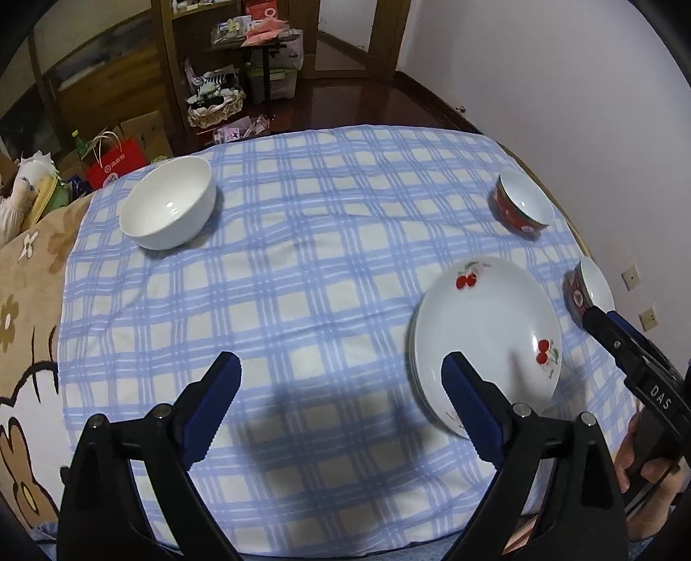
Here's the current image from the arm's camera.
Query: In terms of distance to the camera, which is greater: the white bowl @ (169, 203) or the point at (350, 113)? Write 'absent' for anything that's not in the picture.
Result: point at (350, 113)
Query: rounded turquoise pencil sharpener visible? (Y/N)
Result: N
Query: Give the pixel coordinates of a checked tablecloth. Write 'absent' for anything that's not in the picture.
Result: (302, 268)
